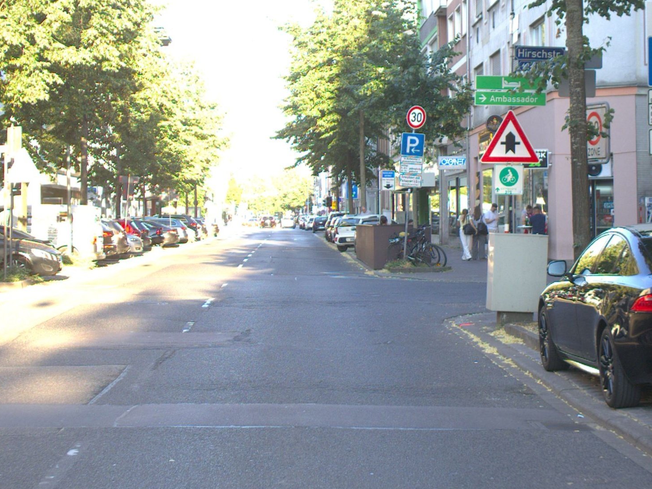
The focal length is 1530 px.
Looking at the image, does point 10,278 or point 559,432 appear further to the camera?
point 10,278

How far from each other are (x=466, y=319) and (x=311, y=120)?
1854 inches

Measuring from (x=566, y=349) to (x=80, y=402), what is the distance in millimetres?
4800

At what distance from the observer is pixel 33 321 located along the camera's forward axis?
22.0m

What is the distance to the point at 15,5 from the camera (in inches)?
1323

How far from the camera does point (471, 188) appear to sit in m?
60.6

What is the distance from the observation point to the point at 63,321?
21.9 m

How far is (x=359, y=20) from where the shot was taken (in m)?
69.5

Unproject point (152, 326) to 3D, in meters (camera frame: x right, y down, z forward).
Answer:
(-2.37, 1.11, 20.80)

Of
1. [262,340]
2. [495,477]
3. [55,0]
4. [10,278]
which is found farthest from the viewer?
[10,278]

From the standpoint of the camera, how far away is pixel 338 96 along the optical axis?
218 feet

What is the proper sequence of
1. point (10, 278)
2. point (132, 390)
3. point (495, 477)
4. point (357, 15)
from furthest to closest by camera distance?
1. point (357, 15)
2. point (10, 278)
3. point (132, 390)
4. point (495, 477)

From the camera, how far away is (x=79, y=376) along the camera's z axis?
47.4ft

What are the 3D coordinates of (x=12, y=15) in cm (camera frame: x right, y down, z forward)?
(-652, -472, 3154)

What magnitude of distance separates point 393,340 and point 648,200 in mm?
20030

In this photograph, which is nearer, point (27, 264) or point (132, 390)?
point (132, 390)

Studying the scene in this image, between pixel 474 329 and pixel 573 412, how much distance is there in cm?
830

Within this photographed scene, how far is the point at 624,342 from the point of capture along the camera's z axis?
1130 centimetres

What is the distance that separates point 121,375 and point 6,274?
1977 cm

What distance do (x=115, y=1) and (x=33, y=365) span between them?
17.2m

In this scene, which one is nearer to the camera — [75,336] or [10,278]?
[75,336]

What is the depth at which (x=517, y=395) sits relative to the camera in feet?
44.9

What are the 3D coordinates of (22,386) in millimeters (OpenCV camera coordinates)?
(-2723, 1264, 13627)
